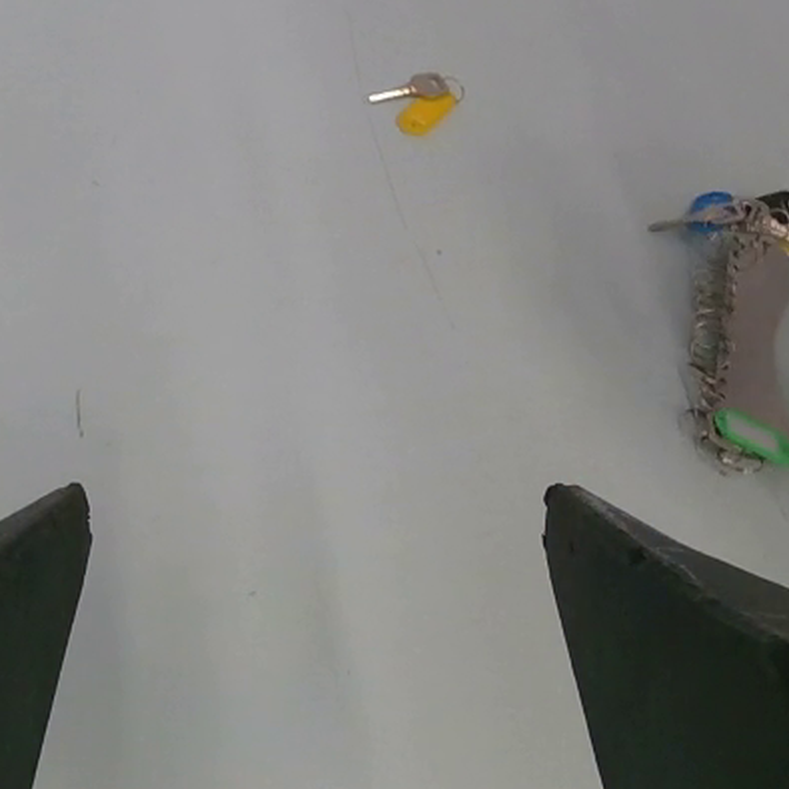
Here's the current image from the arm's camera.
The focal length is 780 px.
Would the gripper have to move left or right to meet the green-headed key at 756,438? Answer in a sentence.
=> To grasp the green-headed key at 756,438, the jaws have to slide right.
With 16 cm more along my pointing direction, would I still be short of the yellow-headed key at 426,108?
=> yes
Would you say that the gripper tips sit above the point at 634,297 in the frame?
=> No.
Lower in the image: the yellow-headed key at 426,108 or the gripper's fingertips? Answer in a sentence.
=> In the image, the gripper's fingertips appear lower than the yellow-headed key at 426,108.
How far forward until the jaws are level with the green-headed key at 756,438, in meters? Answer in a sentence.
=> The gripper's remaining advance to be level with the green-headed key at 756,438 is 0.176 m.
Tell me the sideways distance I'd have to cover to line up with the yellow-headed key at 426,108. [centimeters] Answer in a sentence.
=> The left/right displacement of the yellow-headed key at 426,108 relative to the tool tip is 7.0 cm to the right.
